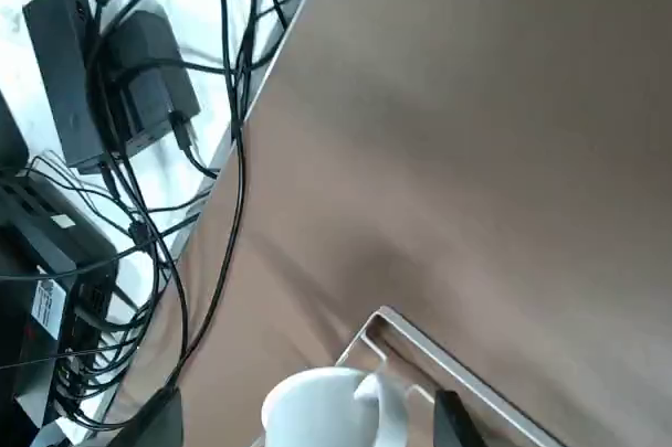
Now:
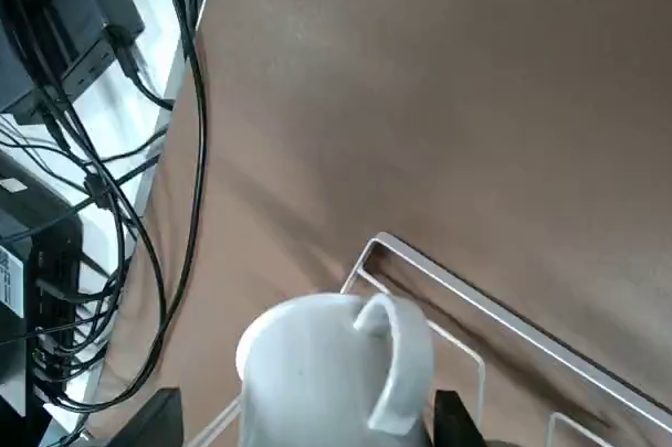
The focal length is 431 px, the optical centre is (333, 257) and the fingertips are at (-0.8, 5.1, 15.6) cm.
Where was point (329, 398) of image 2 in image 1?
out of view
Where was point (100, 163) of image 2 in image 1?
[146, 214]
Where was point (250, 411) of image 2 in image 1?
out of view
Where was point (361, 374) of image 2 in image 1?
[356, 436]
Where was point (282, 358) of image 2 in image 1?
[300, 419]
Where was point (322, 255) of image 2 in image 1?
[332, 318]
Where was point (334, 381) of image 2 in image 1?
[338, 443]
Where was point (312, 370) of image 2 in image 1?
[320, 431]
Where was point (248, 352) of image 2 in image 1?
[272, 408]
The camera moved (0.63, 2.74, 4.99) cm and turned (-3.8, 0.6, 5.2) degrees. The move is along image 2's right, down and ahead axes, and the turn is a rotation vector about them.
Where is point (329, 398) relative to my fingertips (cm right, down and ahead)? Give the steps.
Same point in image 1: out of view, so can't triangulate
Depth by eye ≈ 13.6 cm
Right of the camera = (x - centre x) * depth / focal length = (329 - 333) * 13.6 / 431 = -0.1 cm
Down from the camera = (y - centre y) * depth / focal length = (398 - 257) * 13.6 / 431 = 4.4 cm
Offset = (right, down, depth) - fingertips = (-0.1, 4.4, 13.6) - (-0.8, 5.1, 15.6) = (0.7, -0.7, -2.0) cm
If I closed now, would that point be between the fingertips? yes
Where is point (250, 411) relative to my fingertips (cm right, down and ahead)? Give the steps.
Same point in image 1: out of view, so can't triangulate
Depth by eye ≈ 14.9 cm
Right of the camera = (x - centre x) * depth / focal length = (250 - 333) * 14.9 / 431 = -2.9 cm
Down from the camera = (y - centre y) * depth / focal length = (411 - 257) * 14.9 / 431 = 5.3 cm
Offset = (right, down, depth) - fingertips = (-2.9, 5.3, 14.9) - (-0.8, 5.1, 15.6) = (-2.1, 0.2, -0.7) cm
If I closed now, would that point be between the fingertips? maybe
